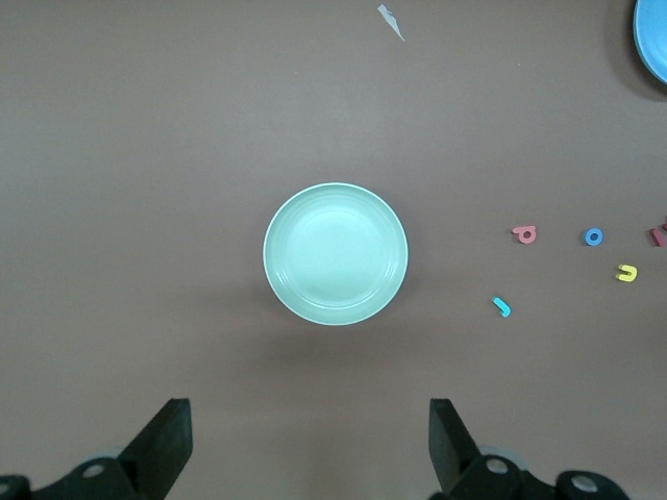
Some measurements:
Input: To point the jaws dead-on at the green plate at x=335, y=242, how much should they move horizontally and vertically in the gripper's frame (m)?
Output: 0.007 meters to the right and 0.044 meters up
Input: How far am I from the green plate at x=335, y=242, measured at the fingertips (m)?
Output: ~0.415 meters
